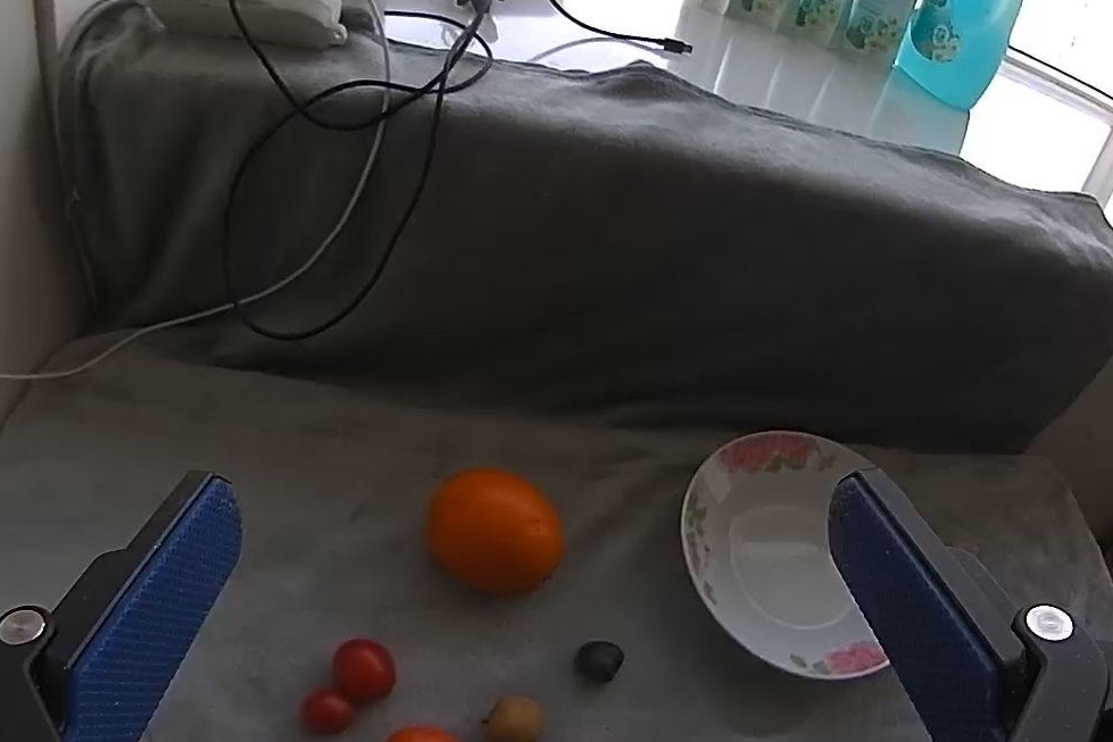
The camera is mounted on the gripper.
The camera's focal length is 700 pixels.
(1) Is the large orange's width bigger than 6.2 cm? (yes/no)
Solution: yes
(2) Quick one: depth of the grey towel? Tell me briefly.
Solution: Looks like 42.3 cm.
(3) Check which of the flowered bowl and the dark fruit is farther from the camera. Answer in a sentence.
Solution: I'd go with the flowered bowl.
